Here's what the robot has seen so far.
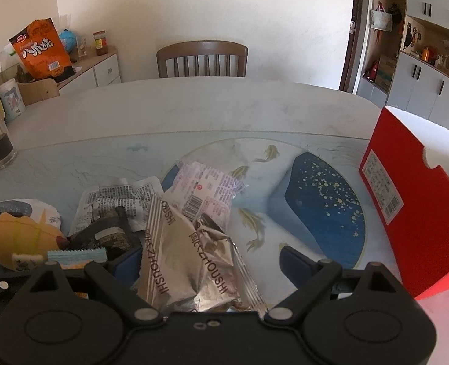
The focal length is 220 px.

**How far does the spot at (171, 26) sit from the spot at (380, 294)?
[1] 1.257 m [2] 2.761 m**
1

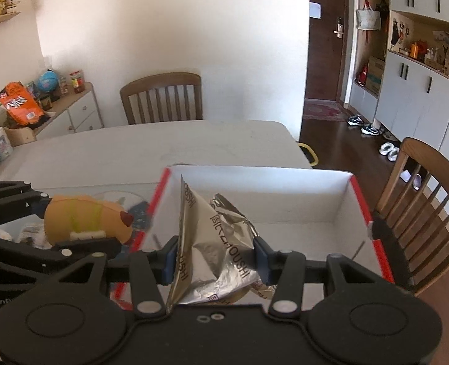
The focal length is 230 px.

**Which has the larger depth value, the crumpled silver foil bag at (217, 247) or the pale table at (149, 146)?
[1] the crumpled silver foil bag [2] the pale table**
2

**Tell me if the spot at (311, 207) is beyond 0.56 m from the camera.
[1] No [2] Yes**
1

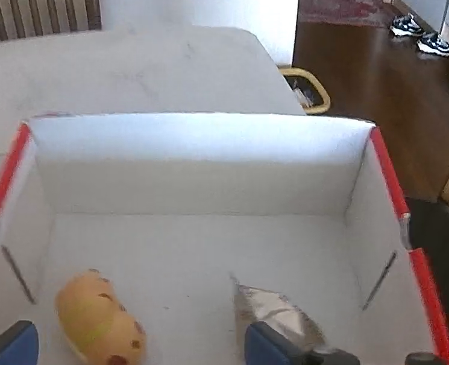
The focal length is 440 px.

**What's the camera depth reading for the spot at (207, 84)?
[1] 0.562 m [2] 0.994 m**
1

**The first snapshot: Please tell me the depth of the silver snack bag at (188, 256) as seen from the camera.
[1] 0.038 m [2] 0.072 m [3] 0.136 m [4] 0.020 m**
3

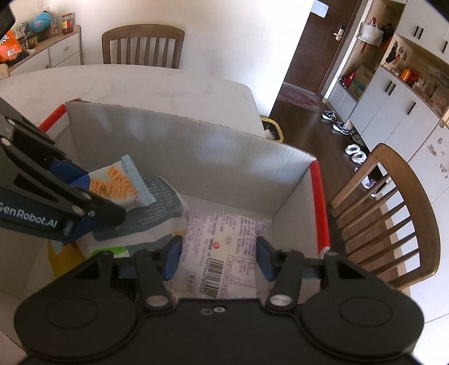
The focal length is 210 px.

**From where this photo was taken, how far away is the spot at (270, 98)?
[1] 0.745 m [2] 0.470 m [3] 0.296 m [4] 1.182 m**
4

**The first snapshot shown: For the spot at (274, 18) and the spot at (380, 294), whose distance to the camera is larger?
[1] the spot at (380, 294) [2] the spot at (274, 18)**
2

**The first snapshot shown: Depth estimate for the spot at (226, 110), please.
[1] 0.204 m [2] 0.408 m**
2

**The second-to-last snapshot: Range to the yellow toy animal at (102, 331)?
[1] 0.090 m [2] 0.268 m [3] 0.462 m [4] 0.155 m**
2

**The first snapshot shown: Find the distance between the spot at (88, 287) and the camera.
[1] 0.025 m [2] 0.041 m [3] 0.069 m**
3

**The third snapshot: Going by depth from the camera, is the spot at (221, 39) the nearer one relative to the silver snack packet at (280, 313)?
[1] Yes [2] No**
2

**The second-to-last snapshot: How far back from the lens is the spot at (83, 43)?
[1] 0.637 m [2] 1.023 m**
1

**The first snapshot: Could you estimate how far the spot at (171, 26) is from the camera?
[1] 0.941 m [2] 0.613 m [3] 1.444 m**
1

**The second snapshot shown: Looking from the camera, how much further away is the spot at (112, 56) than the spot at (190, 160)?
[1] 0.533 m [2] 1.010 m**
1

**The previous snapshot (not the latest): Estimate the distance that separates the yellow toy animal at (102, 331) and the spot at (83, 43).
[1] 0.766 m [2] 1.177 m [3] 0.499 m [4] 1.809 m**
3

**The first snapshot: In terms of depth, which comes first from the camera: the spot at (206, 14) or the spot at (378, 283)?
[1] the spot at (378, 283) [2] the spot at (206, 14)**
1

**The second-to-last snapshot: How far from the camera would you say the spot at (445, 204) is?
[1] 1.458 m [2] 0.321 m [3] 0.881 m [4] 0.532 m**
3

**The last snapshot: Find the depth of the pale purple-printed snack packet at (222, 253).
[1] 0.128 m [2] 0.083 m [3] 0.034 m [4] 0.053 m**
1

